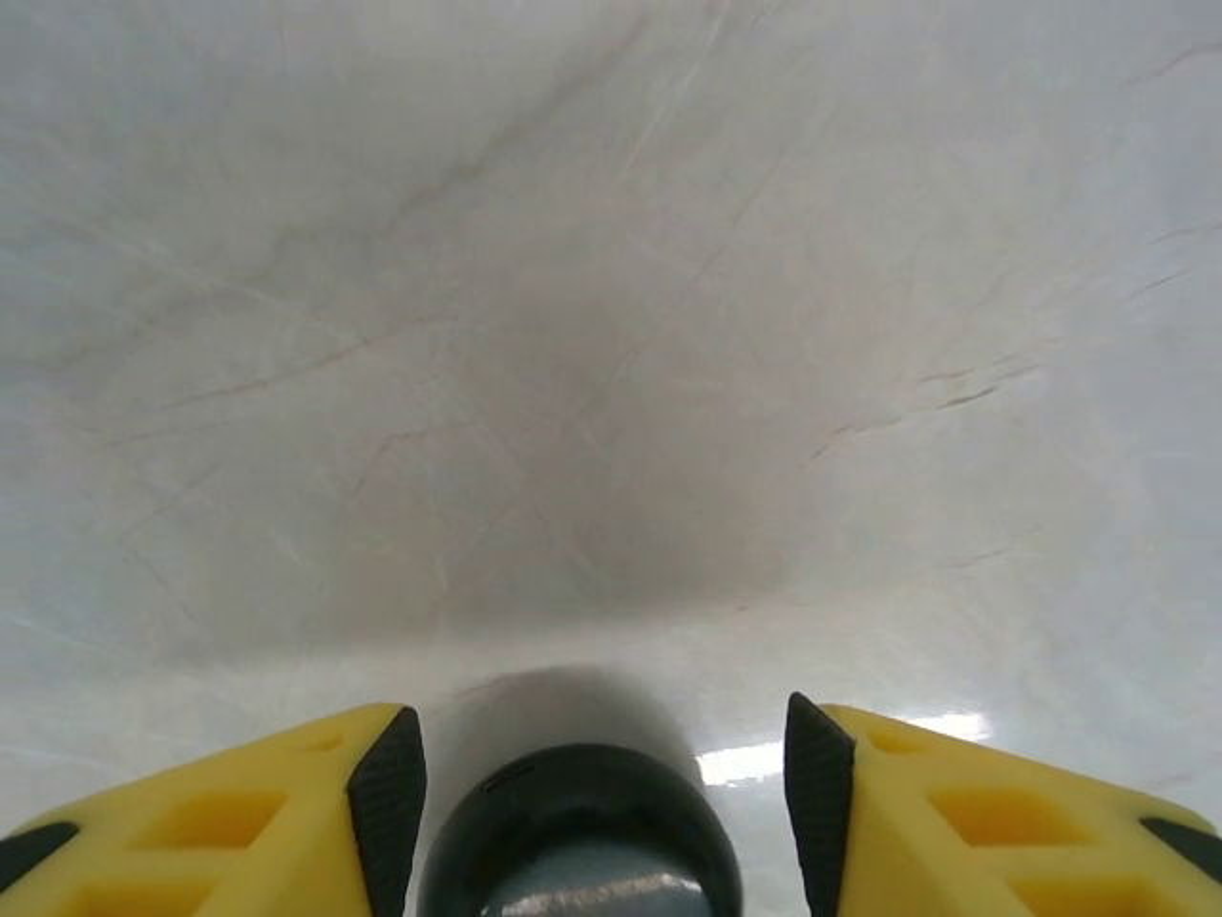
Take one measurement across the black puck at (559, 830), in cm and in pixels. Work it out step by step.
Actual size ≈ 4.2 cm
Edges: (442, 830), (722, 830)
Size in pixels = 722 − 442 = 280 px
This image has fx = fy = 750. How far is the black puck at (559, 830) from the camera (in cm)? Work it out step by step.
Depth = focal length × actual size ÷ size in pixels = 750 × 4.2 ÷ 280 = 11.2 cm
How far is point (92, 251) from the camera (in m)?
0.105
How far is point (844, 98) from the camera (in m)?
0.112
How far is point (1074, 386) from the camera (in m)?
0.122
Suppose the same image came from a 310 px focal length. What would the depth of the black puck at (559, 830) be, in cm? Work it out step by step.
Depth = focal length × actual size ÷ size in pixels = 310 × 4.2 ÷ 280 = 4.7 cm
